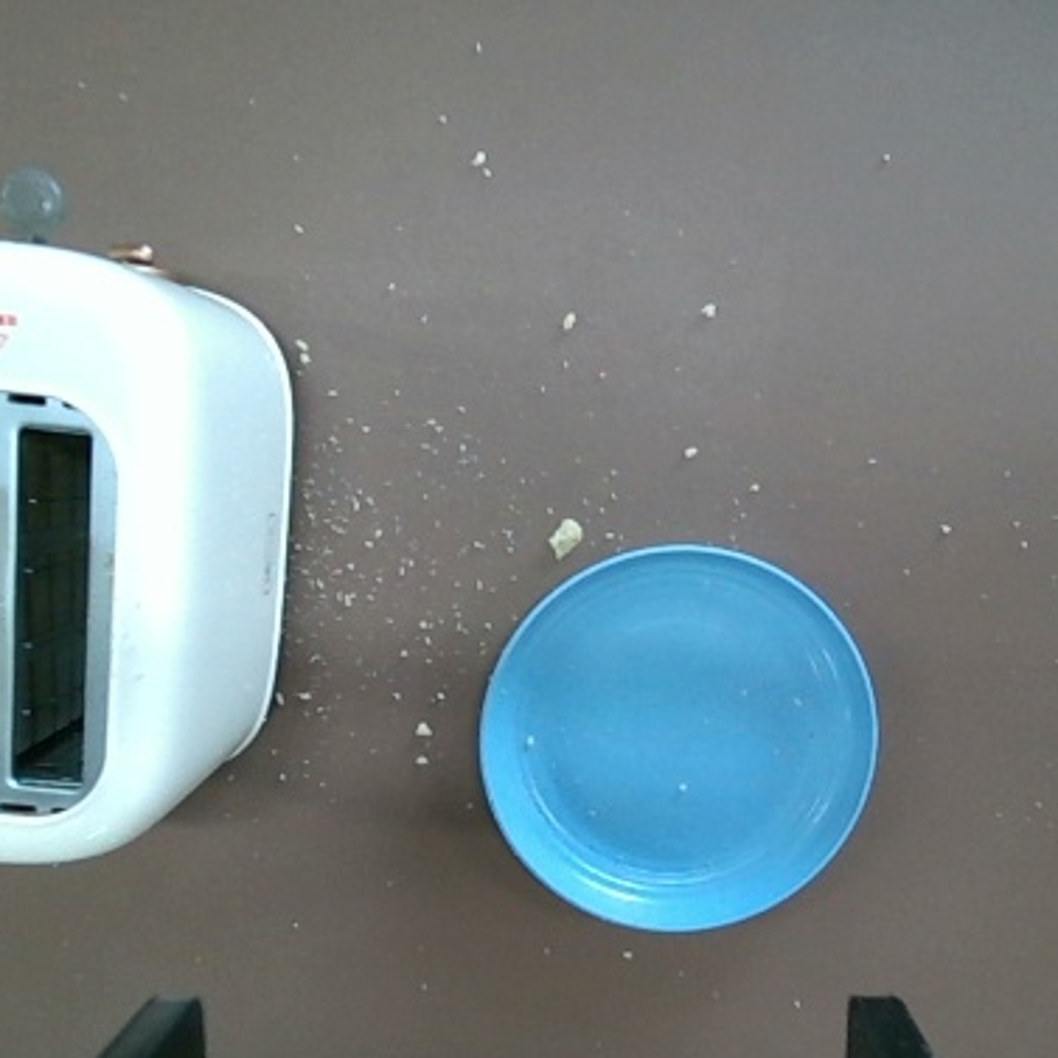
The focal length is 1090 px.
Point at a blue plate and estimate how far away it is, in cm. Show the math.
Pixel: (680, 711)
Edges: (538, 878), (818, 598)
Span in pixels = sqrt((818 - 538)^2 + (878 - 598)^2) = 396 px
True span: about 19.8 cm
Depth = focal length * true span / span in pixels = 1090 * 19.8 / 396 = 54.5 cm
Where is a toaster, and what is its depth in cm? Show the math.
Pixel: (113, 399)
Edges: (33, 859), (58, 248)
Span in pixels = sqrt((58 - 33)^2 + (859 - 248)^2) = 612 px
True span: about 21.4 cm
Depth = focal length * true span / span in pixels = 1090 * 21.4 / 612 = 38.1 cm
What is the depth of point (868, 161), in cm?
52.4
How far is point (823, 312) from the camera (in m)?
0.53
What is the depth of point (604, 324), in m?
0.53
